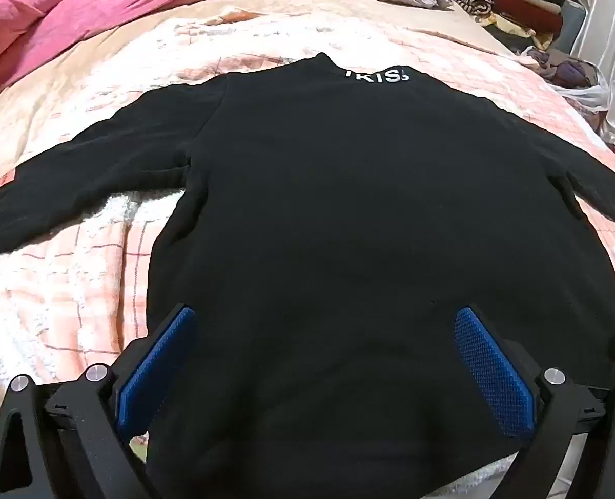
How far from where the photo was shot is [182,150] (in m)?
0.243

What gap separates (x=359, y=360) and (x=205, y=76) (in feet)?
1.205

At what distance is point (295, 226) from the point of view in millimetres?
219

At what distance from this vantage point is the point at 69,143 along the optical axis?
0.859 feet

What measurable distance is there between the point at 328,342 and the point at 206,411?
83mm

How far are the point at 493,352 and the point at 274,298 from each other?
0.133 meters

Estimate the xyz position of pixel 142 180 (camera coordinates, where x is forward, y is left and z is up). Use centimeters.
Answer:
(22.6, 13.4, 5.2)

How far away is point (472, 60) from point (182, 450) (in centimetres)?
75.4

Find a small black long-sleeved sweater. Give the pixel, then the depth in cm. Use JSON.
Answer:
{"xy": [350, 214], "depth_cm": 23.1}

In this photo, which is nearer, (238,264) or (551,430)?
(551,430)

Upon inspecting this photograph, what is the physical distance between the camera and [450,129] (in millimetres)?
307

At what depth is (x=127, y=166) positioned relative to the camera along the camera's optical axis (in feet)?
0.743

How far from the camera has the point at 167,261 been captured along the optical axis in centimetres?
18.6

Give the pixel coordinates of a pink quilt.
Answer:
(42, 35)

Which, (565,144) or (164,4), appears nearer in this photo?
(565,144)

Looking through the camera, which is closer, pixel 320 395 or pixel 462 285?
pixel 320 395

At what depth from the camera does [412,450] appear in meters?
0.151

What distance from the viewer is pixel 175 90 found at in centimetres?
29.5

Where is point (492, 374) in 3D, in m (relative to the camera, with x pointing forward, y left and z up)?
(0.081, -0.057, -0.041)
